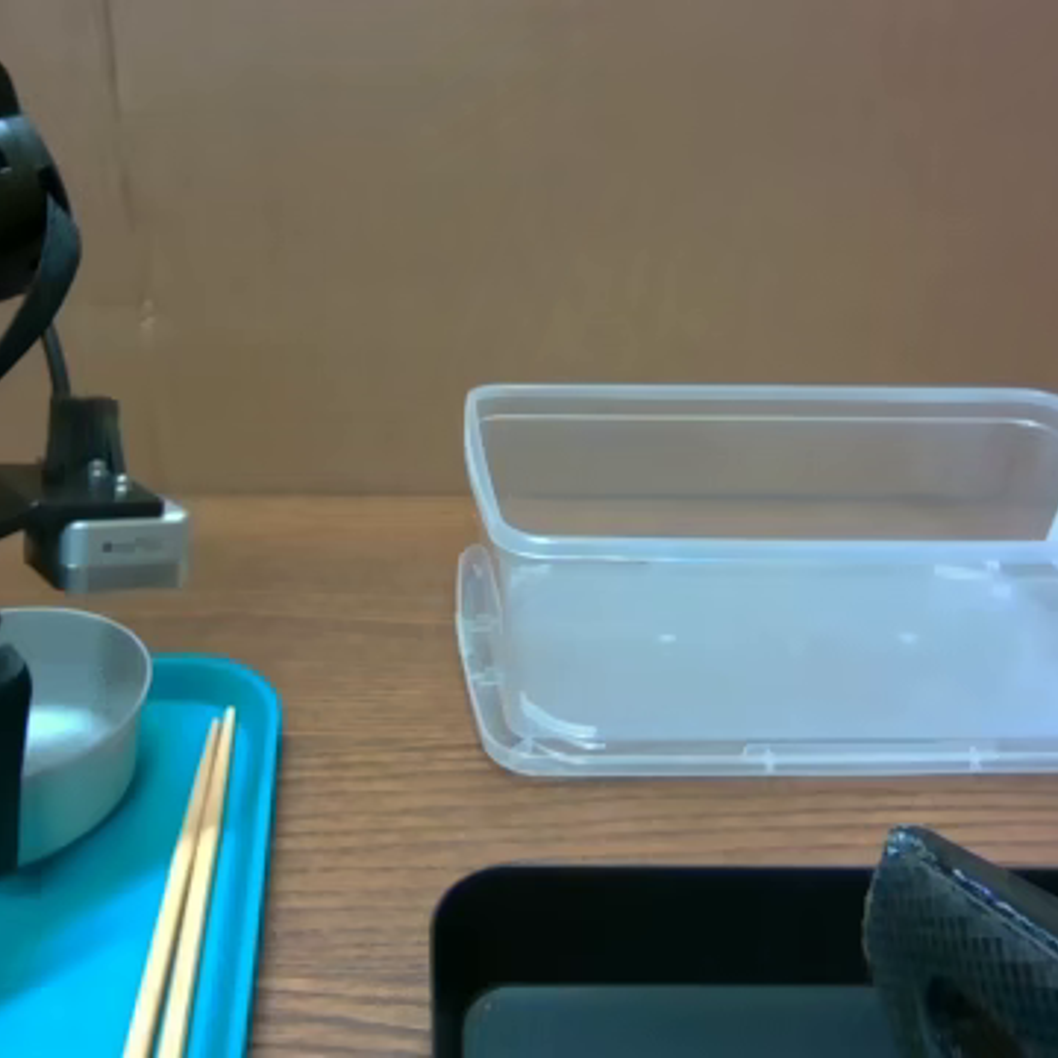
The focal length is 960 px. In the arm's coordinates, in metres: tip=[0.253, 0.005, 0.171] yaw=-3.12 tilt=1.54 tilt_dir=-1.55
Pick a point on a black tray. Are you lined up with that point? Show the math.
Black tray: at (598, 959)
Spot straight below the gripper: below the image
Offset right in the image: about 0.057 m
Offset up in the image: about 0.131 m
Image right, in the arm's axes = (cos(yaw), sin(yaw)) = (cos(-3.12), sin(-3.12)) = (-1.000, -0.022)
Image up, in the arm's axes = (-sin(yaw), cos(yaw)) = (0.022, -1.000)
Move = offset right * image right + offset up * image up = 0.057 * (-1.000, -0.022) + 0.131 * (0.022, -1.000) = (-0.054, -0.132) m
New position = tip + move = (0.253, 0.005) + (-0.054, -0.132) = (0.199, -0.127) m
Distance to move = sqrt((-0.054)^2 + (-0.132)^2) = 0.143 m
Lined up (within 0.02 m)? 0.143 >= 0.02, so no
